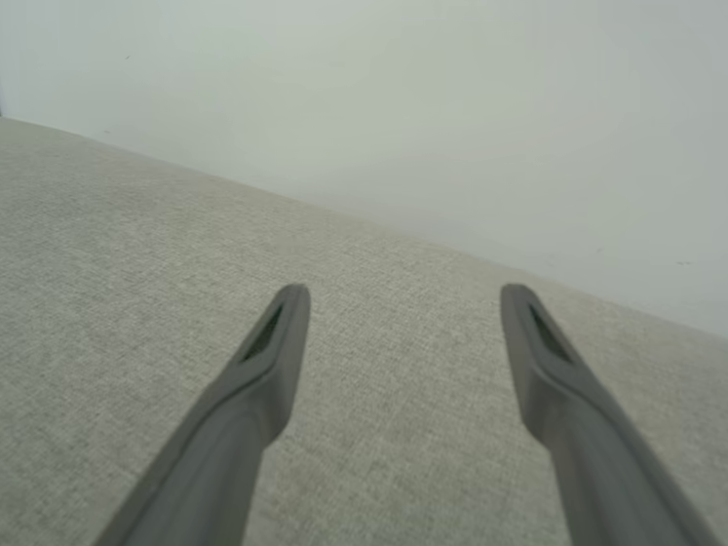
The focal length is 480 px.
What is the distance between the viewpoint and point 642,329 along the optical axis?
0.244 meters

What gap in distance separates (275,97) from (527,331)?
0.530 m

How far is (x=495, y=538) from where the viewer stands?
0.126 meters

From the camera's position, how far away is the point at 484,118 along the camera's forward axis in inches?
17.40

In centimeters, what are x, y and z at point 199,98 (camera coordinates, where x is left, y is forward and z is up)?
(20.7, 61.3, 22.1)

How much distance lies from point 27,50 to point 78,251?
0.726 metres

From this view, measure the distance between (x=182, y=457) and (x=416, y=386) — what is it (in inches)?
4.56

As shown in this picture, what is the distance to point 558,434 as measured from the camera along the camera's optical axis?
74 millimetres

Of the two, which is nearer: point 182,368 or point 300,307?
point 300,307

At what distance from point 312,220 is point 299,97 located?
26.7 cm

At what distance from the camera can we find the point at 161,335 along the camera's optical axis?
190 mm

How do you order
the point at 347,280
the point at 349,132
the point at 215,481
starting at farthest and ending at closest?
the point at 349,132, the point at 347,280, the point at 215,481

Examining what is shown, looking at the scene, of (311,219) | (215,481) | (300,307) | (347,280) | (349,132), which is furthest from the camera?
(349,132)

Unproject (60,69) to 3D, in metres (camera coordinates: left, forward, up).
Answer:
(0.456, 0.732, 0.307)

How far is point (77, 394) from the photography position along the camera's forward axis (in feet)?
0.523

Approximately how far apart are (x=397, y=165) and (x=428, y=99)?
0.075m

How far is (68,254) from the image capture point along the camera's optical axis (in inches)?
9.34

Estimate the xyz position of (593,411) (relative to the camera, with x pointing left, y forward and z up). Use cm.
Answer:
(-3.6, 7.1, -2.2)

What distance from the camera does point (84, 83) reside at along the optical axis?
0.717m

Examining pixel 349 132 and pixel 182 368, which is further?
pixel 349 132

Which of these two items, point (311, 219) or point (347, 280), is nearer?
point (347, 280)

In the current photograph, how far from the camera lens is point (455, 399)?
6.78 inches

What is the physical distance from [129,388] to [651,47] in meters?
0.424
